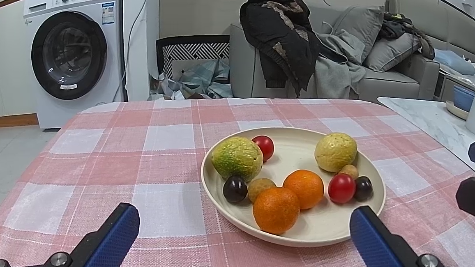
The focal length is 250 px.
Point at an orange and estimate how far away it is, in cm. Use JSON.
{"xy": [276, 211], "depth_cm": 22.1}
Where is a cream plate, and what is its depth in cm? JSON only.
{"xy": [324, 224], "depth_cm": 24.9}
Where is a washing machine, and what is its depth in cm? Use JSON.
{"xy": [73, 21], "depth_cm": 102.9}
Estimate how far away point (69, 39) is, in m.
1.19
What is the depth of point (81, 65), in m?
1.26
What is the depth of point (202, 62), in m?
2.16
